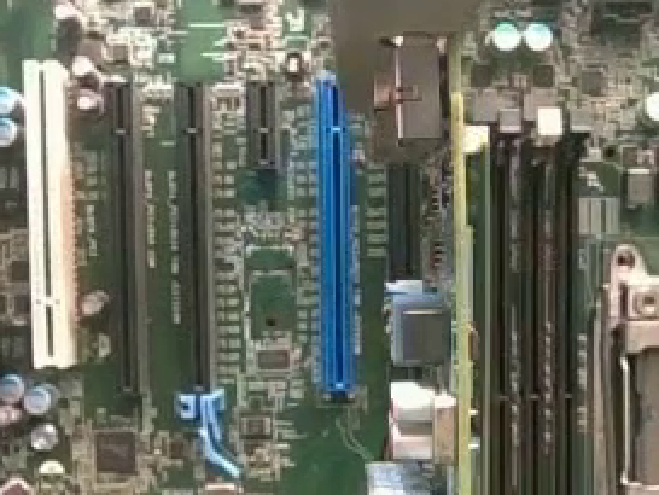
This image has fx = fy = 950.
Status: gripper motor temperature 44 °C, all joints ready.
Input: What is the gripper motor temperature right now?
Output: The gripper motor temperature is 44 °C.
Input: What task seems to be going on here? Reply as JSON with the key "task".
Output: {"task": "working on a computer motherboard, possibly inserting or removing an expansion card"}
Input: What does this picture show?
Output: It shows a close view of a green computer motherboard with white, black and blue expansion slots, memory slots on the right, and a circuit board standing edge-on toward the camera.
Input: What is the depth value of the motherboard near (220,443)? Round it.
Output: 0.28 m.
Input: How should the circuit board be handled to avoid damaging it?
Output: Hold it by its edges and avoid pressing on or touching the small components.
